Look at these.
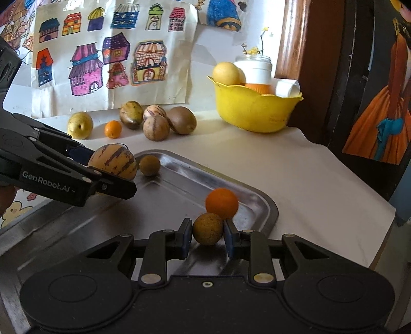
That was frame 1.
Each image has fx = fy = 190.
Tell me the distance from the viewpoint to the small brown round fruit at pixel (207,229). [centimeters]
13.0 cm
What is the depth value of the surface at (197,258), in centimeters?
15.1 cm
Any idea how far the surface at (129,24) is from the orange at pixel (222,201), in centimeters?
38.9 cm
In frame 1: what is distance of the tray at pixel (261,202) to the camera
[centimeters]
20.2 cm
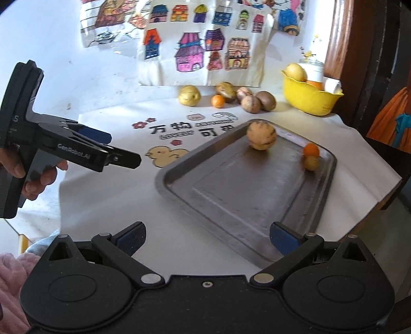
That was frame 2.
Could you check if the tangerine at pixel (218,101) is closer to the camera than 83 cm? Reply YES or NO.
YES
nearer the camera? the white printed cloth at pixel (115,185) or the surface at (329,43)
the white printed cloth at pixel (115,185)
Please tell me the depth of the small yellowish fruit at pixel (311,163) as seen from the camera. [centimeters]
28.8 cm
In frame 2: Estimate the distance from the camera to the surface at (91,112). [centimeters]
40.6 cm
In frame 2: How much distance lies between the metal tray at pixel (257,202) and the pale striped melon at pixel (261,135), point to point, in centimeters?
12.0 cm
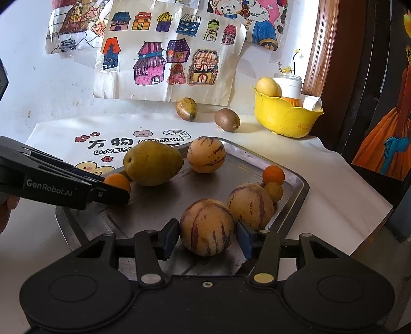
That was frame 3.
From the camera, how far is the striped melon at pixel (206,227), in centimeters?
12.2 cm
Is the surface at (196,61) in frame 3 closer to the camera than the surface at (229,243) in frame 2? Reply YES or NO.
NO
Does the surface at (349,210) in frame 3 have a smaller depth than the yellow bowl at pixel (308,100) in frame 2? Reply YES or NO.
YES
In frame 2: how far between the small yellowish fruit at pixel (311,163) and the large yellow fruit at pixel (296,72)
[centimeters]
29.8 cm
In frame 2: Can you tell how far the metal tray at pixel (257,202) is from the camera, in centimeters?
24.4 cm
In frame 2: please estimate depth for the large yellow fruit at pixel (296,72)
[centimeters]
42.0 cm
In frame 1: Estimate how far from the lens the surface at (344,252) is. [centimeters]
16.3 cm
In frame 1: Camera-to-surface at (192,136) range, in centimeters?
35.1 cm
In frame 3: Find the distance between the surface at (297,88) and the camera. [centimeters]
41.3 cm
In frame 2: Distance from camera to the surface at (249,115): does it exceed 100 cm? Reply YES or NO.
NO
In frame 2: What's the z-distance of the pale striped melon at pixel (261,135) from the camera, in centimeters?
30.2 cm
